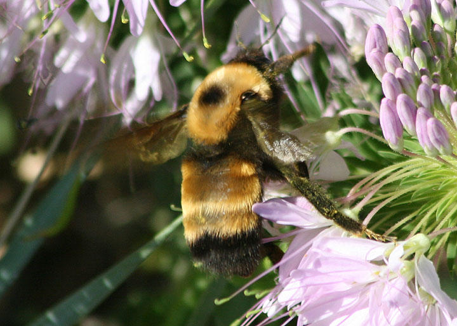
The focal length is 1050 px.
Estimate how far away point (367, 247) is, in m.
0.076
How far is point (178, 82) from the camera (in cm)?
11.0
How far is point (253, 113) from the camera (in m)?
0.081
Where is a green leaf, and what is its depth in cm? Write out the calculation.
Position in the image: (101, 285)
Endpoints: (30, 325), (181, 220)
Span in the image = sqrt((181 - 30)^2 + (325 - 220)^2) = 184 px
Real span ≈ 1.7 cm
Depth = focal length * real span / span in the image = 1050 * 1.7 / 184 = 9.7 cm
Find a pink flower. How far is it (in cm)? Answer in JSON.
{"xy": [139, 71], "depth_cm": 10.0}
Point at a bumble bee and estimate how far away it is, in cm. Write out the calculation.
Position in the image: (233, 160)
Endpoints: (233, 59), (233, 274)
Span in the image = 274 - 59 = 215 px
Real span ≈ 1.7 cm
Depth = focal length * real span / span in the image = 1050 * 1.7 / 215 = 8.3 cm
